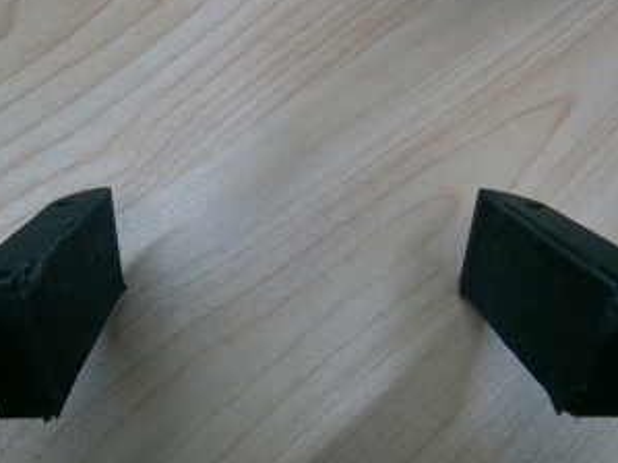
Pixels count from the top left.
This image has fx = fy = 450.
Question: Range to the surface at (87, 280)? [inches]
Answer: Somewhere near 2.8 inches.

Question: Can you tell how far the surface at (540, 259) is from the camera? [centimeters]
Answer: That's 7.5 centimeters.

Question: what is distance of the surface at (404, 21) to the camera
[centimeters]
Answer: About 13.8 centimeters from the camera.

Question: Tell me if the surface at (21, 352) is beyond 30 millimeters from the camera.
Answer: yes

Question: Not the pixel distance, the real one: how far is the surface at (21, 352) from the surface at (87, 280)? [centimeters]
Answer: 1.9 centimeters

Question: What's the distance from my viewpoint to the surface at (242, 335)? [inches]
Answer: The camera is 3.7 inches from the surface at (242, 335).

